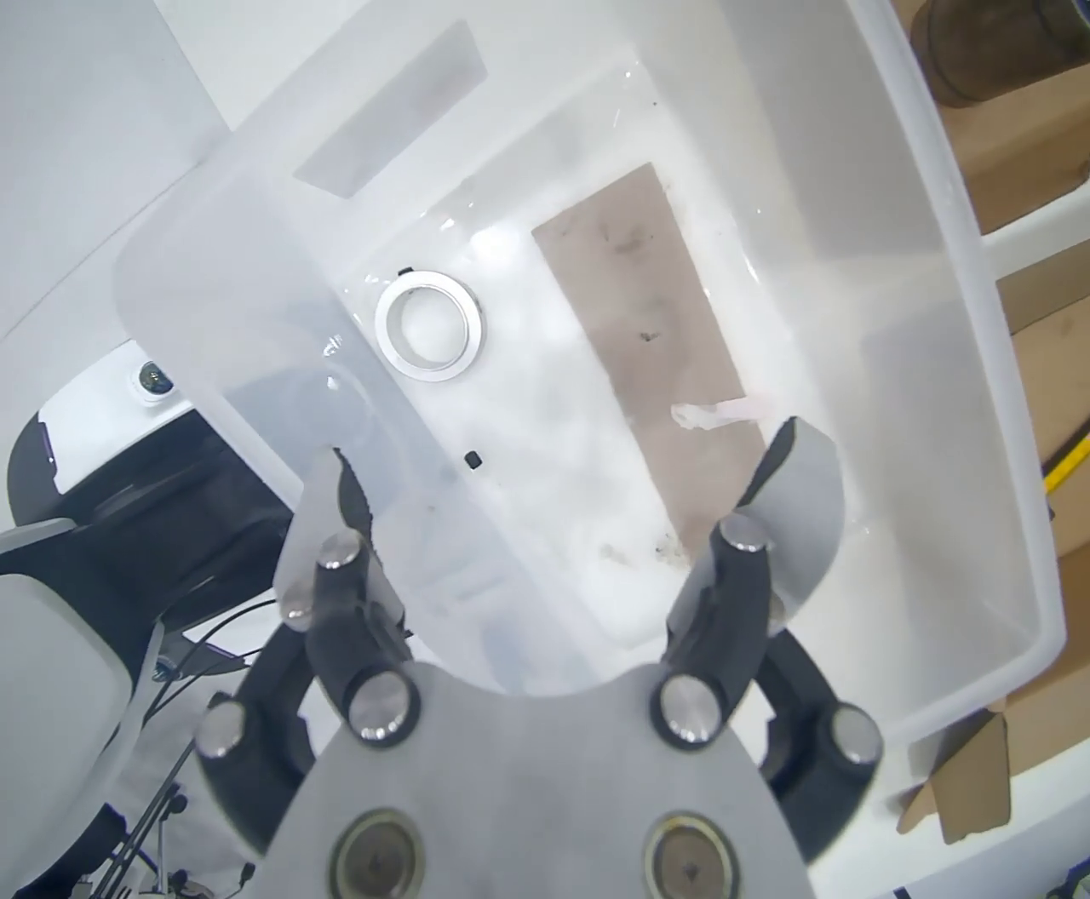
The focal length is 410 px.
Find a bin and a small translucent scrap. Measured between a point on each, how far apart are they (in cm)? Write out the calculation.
Bin: pixel (962, 256), depth ≈ 10.0 cm
Small translucent scrap: pixel (716, 417), depth ≈ 20.7 cm
Gap in the image plane ≈ 4.6 cm
Depth gap = 20.7 - 10.0 = 10.7 cm
Distance = √(gap in the image plane² + depth gap²) = √(4.6² + 10.7²) = 11.6 cm
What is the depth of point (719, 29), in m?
0.15
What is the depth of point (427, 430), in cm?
20.9
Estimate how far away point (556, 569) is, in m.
0.24
